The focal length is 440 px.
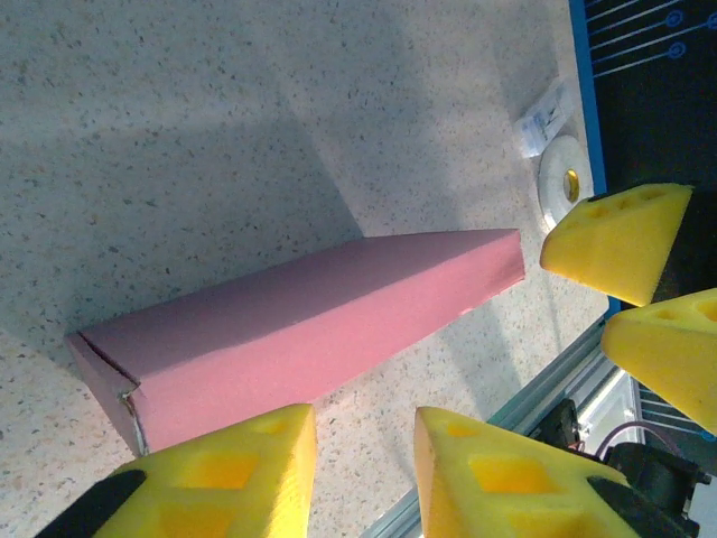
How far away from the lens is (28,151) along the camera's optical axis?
8.00 inches

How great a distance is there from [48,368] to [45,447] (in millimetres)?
38

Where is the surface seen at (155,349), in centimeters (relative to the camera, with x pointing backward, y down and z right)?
(-14.5, 2.7, -6.8)

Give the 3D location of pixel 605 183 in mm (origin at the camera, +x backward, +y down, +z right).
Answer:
(-633, -124, 362)

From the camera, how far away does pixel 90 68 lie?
0.717ft

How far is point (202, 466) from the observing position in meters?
0.070

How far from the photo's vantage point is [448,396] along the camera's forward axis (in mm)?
396

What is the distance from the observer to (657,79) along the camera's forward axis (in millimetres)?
555

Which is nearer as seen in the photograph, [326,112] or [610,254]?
[610,254]

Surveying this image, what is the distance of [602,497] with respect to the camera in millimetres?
58

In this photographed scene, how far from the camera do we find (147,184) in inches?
9.28

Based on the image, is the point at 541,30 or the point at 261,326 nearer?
the point at 261,326

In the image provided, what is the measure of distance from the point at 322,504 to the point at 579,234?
0.823 ft

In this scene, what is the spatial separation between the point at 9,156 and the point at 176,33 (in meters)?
0.110

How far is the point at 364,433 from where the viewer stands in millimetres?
333

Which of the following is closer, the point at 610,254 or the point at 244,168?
the point at 610,254

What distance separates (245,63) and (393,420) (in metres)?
0.283

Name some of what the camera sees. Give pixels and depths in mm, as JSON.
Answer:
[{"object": "white tape roll", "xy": [560, 185], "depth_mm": 509}, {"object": "small white tag", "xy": [540, 112], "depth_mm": 466}, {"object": "box", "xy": [314, 325], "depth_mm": 148}]
